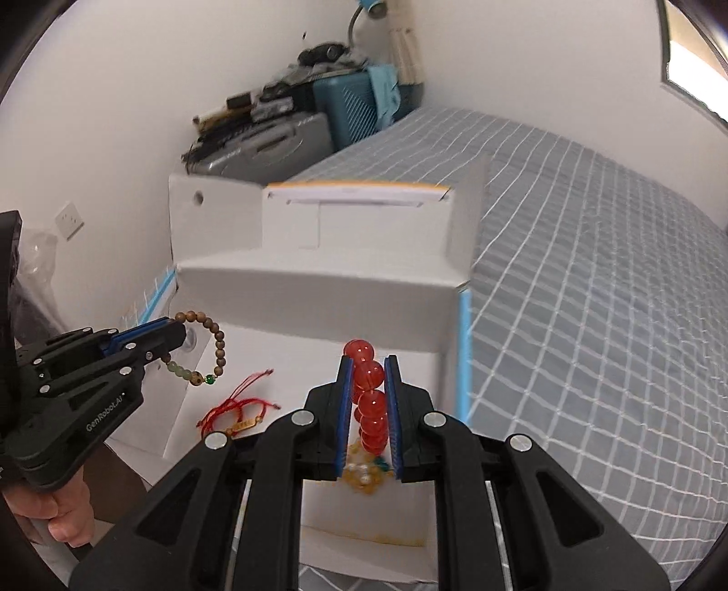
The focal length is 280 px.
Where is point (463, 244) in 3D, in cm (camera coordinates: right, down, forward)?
(9.7, -5.5, 28.2)

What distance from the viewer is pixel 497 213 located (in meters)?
0.534

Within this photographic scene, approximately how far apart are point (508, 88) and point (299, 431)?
1.198 m

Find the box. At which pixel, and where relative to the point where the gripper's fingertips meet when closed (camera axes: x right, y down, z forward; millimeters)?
(319, 291), offset (-53, -41, 146)

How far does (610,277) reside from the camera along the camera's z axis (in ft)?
1.276

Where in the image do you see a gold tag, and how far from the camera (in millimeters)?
(243,425), 274 millimeters

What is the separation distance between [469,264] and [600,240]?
0.486 metres

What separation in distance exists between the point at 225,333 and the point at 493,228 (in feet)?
1.659

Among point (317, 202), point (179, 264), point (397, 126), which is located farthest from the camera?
point (397, 126)

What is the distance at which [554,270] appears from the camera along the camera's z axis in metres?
0.411

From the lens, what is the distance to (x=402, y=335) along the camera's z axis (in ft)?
1.004

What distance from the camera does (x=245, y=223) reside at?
0.441 meters

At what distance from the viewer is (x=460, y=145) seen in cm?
77.7

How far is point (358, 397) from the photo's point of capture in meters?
0.119

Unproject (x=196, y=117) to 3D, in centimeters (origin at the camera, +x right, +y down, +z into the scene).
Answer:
(-52.8, -54.0, 59.1)

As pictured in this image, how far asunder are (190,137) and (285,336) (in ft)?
2.620

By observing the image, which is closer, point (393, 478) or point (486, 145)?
point (393, 478)

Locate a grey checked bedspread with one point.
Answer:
(592, 318)

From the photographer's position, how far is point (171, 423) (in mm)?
273

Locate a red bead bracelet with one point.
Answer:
[370, 400]

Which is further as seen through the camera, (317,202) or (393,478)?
(317,202)
